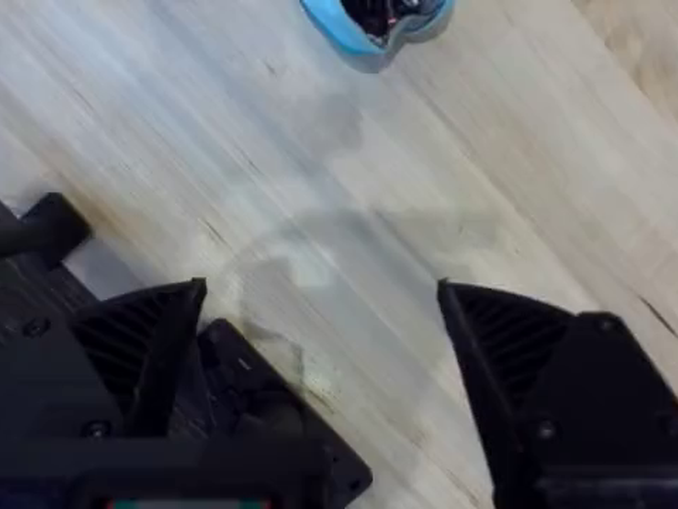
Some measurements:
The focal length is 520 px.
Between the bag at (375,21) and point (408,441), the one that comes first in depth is the bag at (375,21).
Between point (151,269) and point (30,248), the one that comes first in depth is point (30,248).
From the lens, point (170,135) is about 41.3 cm away.
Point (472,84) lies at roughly 41.9 cm from the camera.
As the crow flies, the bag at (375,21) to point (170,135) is 18.2 cm.
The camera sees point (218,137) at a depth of 41.5 cm.
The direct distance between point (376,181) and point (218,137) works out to 13.4 cm.
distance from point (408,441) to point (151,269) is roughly 27.0 cm
